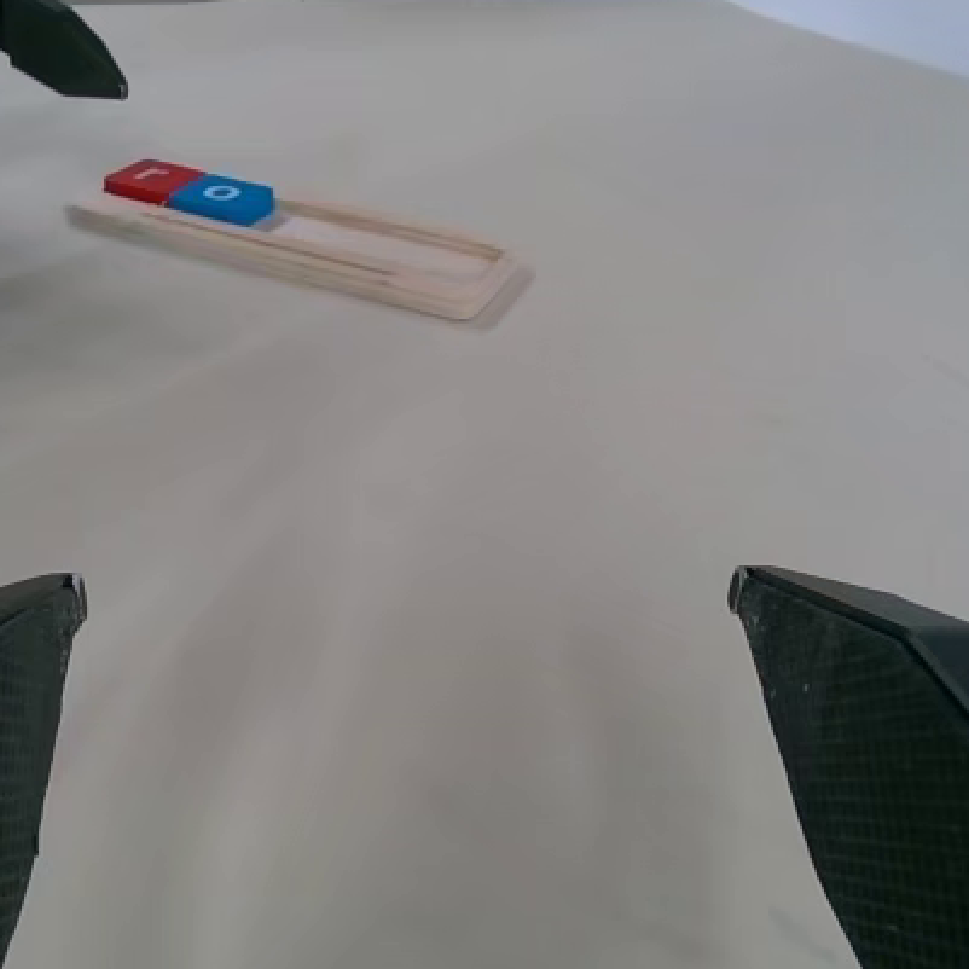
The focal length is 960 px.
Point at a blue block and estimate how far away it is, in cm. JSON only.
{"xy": [228, 199], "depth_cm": 36.2}
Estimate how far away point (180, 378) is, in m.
0.279
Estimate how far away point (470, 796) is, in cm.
16.6
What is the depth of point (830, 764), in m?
0.085
